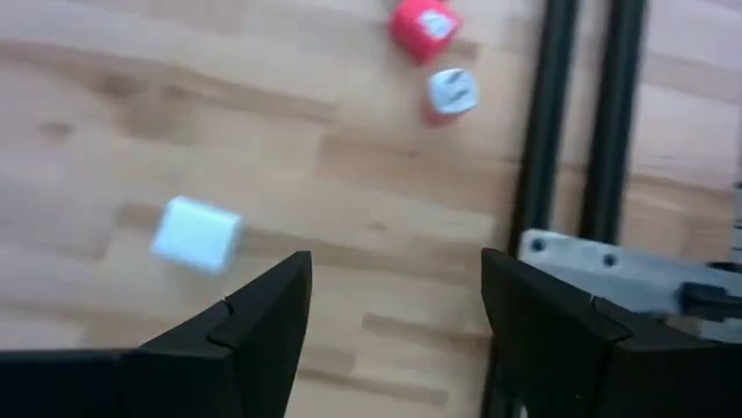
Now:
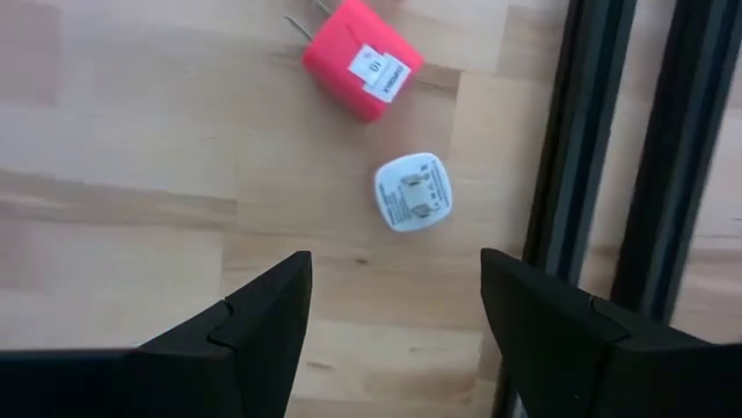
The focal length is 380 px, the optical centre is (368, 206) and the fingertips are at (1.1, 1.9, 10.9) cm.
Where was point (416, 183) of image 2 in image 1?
[455, 81]
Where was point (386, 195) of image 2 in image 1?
[436, 89]
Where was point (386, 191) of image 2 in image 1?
[436, 86]
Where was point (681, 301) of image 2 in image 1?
[629, 210]
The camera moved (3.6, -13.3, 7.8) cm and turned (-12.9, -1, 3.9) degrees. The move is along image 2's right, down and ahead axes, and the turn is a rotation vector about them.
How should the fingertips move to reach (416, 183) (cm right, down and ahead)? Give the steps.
Match in image 1: (455, 81)
Lens distortion: small
Corrected for the turn = (455, 81) rotated by (12.9, 1, -3.9) degrees = (459, -31)
Shift in y = -31 - 183 = -214 px
Pixels from centre = -31 - 206 = -237 px
Depth = (focal length × move down - pixels from centre × move ahead) / shift = (380 × (-13.3) - (-237) × 7.8) / (-214) = (-5054 - (-1848.6)) / (-214) = -3205.4 / (-214) = 15.0 cm
Right of the camera = (x - centre x) × depth / focal length = (416 - 368) × 15.0 / 380 = 1.9 cm
Down from the camera = (y - centre y) × depth / focal length = (183 - 206) × 15.0 / 380 = -0.9 cm
From the fingertips = (right, down, depth) - fingertips = (1.9, -0.9, 15.0) - (1.1, 1.9, 10.9) = (0.8, -2.8, 4.1) cm
Between the fingers? no
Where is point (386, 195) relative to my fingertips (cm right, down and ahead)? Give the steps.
Match in image 1: (436, 89)
Lens distortion: small
Corrected for the turn = (436, 89) rotated by (12.9, 1, -3.9) degrees = (438, -19)
Shift in y = -19 - 195 = -214 px
Pixels from centre = -19 - 206 = -225 px
Depth = (focal length × move down - pixels from centre × move ahead) / shift = (380 × (-13.3) - (-225) × 7.8) / (-214) = (-5054 - (-1755)) / (-214) = -3299 / (-214) = 15.4 cm
Right of the camera = (x - centre x) × depth / focal length = (386 - 368) × 15.4 / 380 = 0.7 cm
Down from the camera = (y - centre y) × depth / focal length = (195 - 206) × 15.4 / 380 = -0.4 cm
From the fingertips = (right, down, depth) - fingertips = (0.7, -0.4, 15.4) - (1.1, 1.9, 10.9) = (-0.4, -2.3, 4.5) cm
Between the fingers? no
